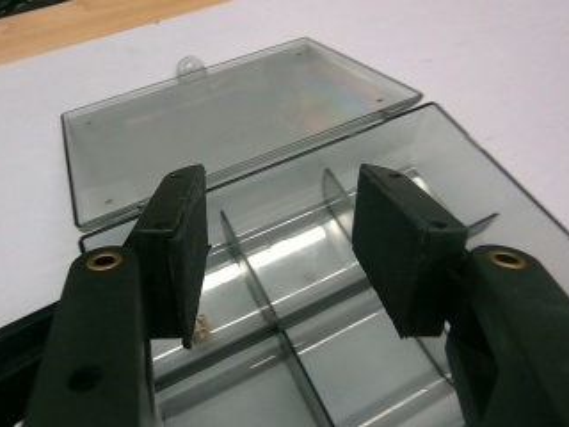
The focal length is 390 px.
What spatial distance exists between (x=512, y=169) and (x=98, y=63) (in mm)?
290

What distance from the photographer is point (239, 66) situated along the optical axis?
0.277 metres

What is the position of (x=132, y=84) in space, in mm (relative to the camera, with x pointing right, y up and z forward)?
(-108, 92, 265)

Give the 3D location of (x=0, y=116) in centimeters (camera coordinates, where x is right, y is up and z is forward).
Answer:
(-19.2, 6.6, 24.4)

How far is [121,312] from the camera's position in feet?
0.196

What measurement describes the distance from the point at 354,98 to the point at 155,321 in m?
0.221

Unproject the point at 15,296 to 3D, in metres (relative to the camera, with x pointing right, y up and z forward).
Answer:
(-0.135, -0.042, 0.182)

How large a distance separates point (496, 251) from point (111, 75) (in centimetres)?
27.5

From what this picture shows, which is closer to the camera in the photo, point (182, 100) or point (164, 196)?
point (164, 196)

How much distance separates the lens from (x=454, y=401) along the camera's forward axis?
6.69 inches

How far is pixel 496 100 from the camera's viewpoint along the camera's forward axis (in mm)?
273

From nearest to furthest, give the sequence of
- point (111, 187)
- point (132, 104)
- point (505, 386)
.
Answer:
point (505, 386) < point (111, 187) < point (132, 104)

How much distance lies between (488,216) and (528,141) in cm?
9.1

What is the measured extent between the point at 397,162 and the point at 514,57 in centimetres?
14.9

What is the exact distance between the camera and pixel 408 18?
1.044 ft

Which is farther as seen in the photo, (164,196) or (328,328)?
(328,328)

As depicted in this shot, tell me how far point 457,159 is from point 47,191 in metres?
0.228

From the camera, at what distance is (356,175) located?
225 millimetres

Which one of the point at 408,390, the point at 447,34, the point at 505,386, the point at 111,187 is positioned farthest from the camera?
the point at 447,34

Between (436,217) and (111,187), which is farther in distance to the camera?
(111,187)

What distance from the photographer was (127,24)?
0.322 m

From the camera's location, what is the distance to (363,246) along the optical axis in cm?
10.9

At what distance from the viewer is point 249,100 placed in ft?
0.852
